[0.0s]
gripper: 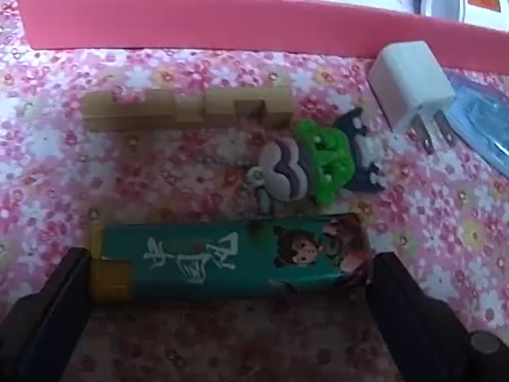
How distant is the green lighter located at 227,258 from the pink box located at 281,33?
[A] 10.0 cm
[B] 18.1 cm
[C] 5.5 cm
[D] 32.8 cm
[A] 10.0 cm
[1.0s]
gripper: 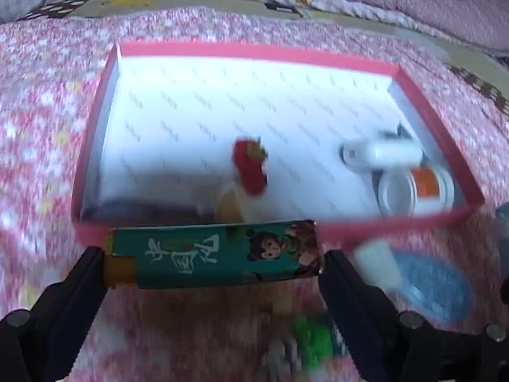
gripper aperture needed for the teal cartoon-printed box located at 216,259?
2.2 cm
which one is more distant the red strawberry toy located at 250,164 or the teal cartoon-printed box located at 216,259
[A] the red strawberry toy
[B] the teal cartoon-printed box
[A] the red strawberry toy
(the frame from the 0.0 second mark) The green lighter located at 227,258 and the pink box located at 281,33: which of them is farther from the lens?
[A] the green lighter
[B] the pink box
[B] the pink box
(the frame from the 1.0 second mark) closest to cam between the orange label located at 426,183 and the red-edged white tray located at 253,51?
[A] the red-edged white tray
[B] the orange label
[B] the orange label
